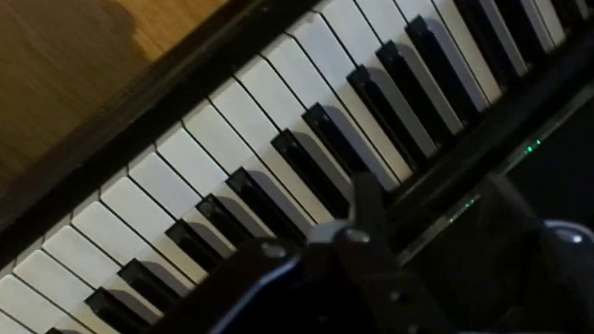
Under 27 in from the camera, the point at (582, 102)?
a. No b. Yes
b.
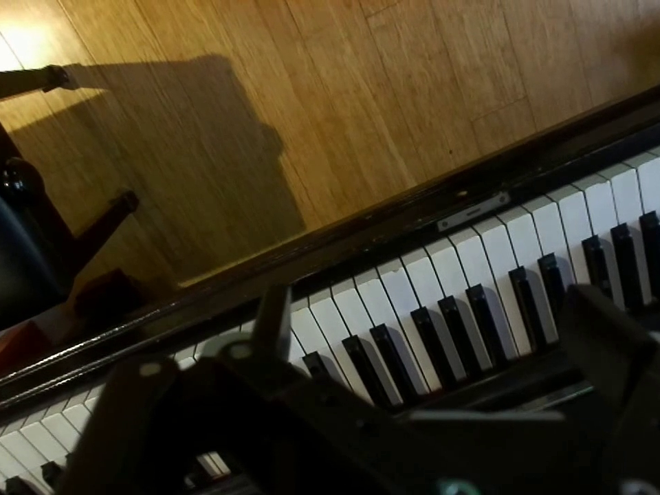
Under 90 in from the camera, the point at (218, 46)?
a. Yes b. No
a.
